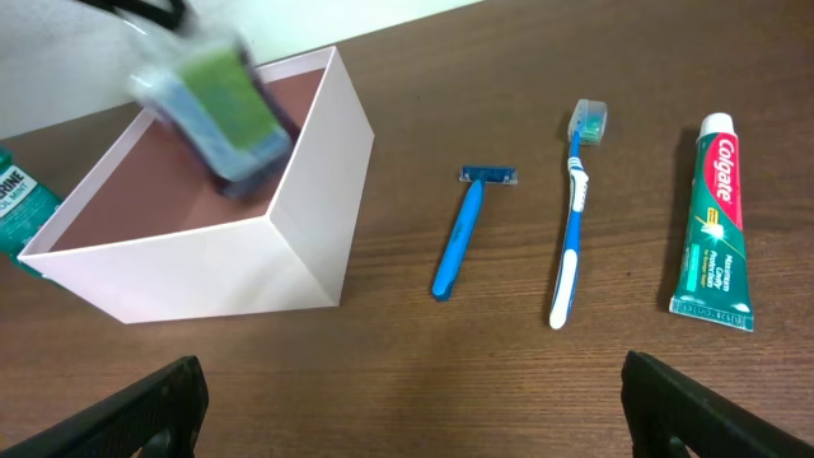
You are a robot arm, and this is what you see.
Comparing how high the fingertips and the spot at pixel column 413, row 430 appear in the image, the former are higher.
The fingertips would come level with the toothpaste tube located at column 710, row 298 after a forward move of 9.9 centimeters.
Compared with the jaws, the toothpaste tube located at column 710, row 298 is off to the right.
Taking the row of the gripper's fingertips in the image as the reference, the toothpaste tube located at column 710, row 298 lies above it.
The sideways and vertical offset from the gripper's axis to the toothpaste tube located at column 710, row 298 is 15.1 centimeters right and 4.5 centimeters down.
